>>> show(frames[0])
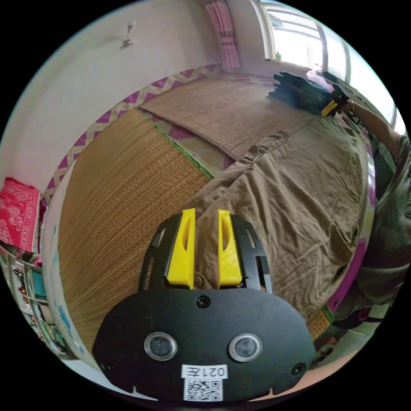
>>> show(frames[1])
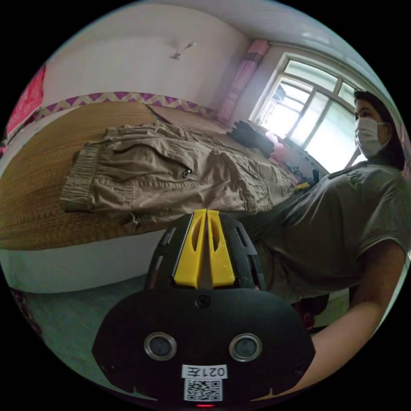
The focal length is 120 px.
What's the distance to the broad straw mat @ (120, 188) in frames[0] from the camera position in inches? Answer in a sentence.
That's 14.7in.

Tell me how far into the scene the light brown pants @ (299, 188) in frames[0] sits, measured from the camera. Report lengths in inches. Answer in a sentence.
The camera is 9.6in from the light brown pants @ (299, 188) in frames[0].

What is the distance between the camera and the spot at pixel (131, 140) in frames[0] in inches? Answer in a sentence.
It's 20.7in away.

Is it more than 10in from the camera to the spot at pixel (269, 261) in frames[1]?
yes

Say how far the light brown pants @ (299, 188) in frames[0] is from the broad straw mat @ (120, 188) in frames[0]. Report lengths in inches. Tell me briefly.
Close to 22.4in.

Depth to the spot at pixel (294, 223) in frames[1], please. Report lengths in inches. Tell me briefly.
Maybe 16.8in.

